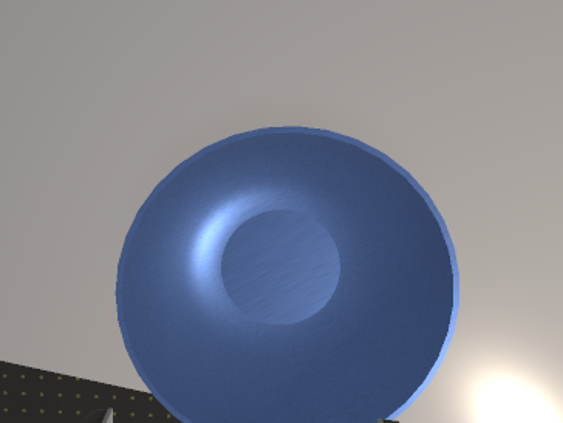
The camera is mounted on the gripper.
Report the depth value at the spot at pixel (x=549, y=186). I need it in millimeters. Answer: 303 millimetres.
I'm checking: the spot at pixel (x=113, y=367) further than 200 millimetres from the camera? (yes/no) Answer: Yes.
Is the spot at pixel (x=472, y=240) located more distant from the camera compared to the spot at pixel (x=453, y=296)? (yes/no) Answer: Yes.
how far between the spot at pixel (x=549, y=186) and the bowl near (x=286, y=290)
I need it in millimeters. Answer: 164 millimetres.
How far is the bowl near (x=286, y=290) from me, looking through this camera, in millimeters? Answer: 300 millimetres.
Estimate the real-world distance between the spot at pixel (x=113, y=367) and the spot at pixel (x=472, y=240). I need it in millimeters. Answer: 229 millimetres.
